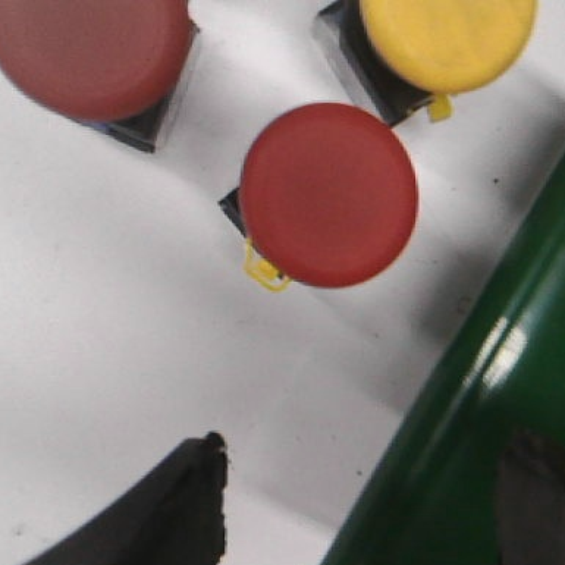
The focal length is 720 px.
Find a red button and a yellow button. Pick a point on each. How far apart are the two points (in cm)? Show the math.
Red button: pixel (97, 59), depth ~ 14.2 cm
Yellow button: pixel (449, 47), depth ~ 15.5 cm
Gap in the image plane ~ 7.1 cm
Depth gap = 15.5 - 14.2 = 1.3 cm
Distance = sqrt(gap in the image plane**2 + depth gap**2) = sqrt(7.1**2 + 1.3**2) = 7.2 cm
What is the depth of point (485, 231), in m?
0.236
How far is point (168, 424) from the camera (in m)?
0.231
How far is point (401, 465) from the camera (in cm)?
17.7
